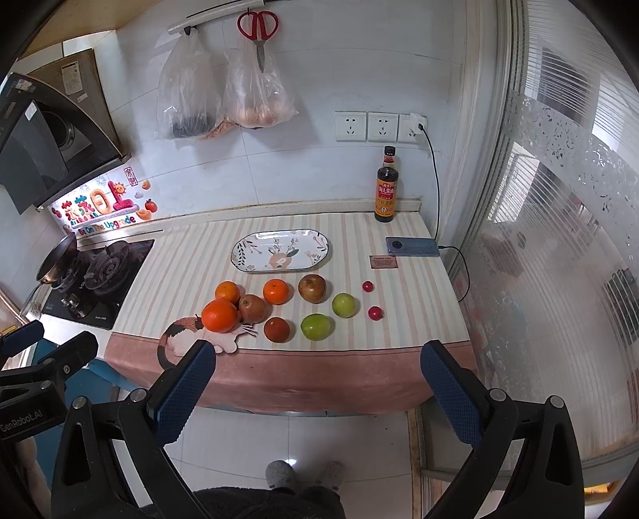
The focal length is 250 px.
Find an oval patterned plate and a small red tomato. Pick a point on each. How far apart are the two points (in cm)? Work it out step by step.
Oval patterned plate: pixel (271, 251), depth: about 70.3 cm
Small red tomato: pixel (376, 312), depth: about 53.6 cm
Offset across the image: about 30.1 cm
Depth offset = 70.3 - 53.6 = 16.7 cm
Total distance = sqrt(offset across the image^2 + depth offset^2) = sqrt(30.1^2 + 16.7^2) = 34.4 cm
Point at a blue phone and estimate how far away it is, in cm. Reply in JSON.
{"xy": [400, 246], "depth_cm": 68.1}
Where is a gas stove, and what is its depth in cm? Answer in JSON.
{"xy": [105, 269], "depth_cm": 69.8}
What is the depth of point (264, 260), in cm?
67.7
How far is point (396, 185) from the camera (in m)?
0.74
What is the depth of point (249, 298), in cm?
53.5
